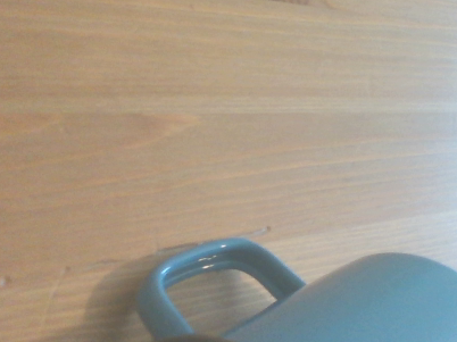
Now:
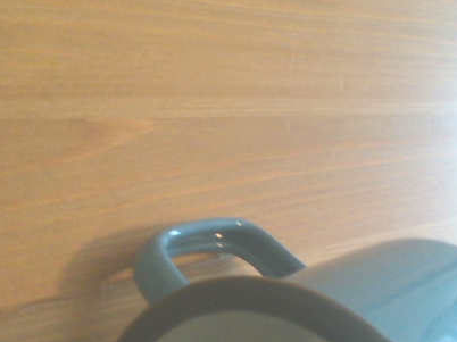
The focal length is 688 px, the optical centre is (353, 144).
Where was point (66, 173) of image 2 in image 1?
[126, 157]
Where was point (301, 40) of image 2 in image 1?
[330, 47]
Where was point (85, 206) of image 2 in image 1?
[142, 184]
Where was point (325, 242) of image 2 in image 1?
[350, 224]
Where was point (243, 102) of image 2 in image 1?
[277, 101]
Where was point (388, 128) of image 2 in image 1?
[411, 126]
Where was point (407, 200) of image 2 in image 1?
[428, 190]
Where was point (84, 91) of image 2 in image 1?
[141, 90]
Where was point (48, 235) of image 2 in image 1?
[111, 207]
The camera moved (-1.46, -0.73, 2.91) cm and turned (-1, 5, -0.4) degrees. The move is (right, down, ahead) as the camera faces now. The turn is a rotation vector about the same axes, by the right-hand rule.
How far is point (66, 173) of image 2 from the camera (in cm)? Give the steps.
Match in image 1: (126, 157)
Lens distortion: small
With the camera's turn undone = (126, 157) rotated by (1, -5, 0.4) degrees = (57, 143)
Parallax in y = 143 - 173 = -30 px
Pixels from centre = 143 - 144 = -1 px
Depth = (focal length * move down - pixels from centre * move ahead) / parallax = (688 * (-0.73) - (-1) * 2.91) / (-30) = (-502.24 - (-2.91)) / (-30) = -499.33 / (-30) = 16.6 cm
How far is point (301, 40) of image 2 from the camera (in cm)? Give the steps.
Match in image 1: (330, 47)
Lens distortion: small
With the camera's turn undone = (330, 47) rotated by (1, -5, 0.4) degrees = (270, 34)
Parallax in x = 270 - 301 = -31 px
Pixels from centre = 270 - 353 = -83 px
Depth = (focal length * move right - pixels from centre * move ahead) / parallax = (688 * (-1.46) - (-83) * 2.91) / (-31) = (-1004.48 - (-241.53)) / (-31) = -762.95 / (-31) = 24.6 cm
